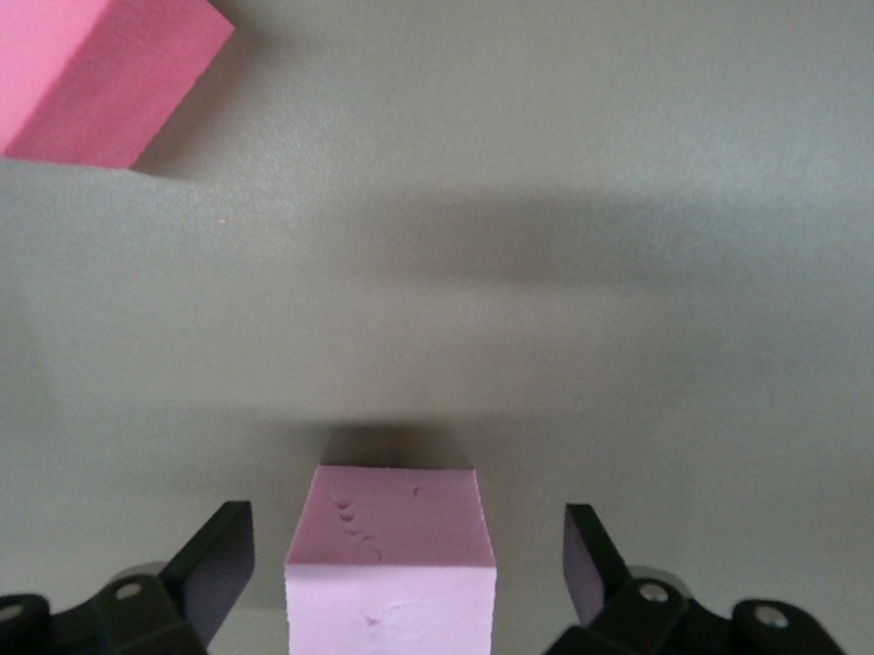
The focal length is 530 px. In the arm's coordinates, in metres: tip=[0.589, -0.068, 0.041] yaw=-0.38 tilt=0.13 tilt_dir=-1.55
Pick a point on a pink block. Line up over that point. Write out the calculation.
Pink block: at (96, 71)
Going straight down, the gripper lands at: (408, 519)
Offset right in the image: about -0.073 m
Offset up in the image: about 0.132 m
Image right, in the arm's axes = (cos(yaw), sin(yaw)) = (cos(-0.38), sin(-0.38)) = (0.929, -0.371)
Image up, in the arm's axes = (-sin(yaw), cos(yaw)) = (0.371, 0.929)
Move = offset right * image right + offset up * image up = -0.073 * (0.929, -0.371) + 0.132 * (0.371, 0.929) = (-0.019, 0.150) m
Goal = tip + move = (0.589, -0.068) + (-0.019, 0.150) = (0.570, 0.082) m
Length of the move = sqrt((-0.019)^2 + 0.150^2) = 0.151 m
Lined up already (within 0.02 m)? 0.151 >= 0.02, so no
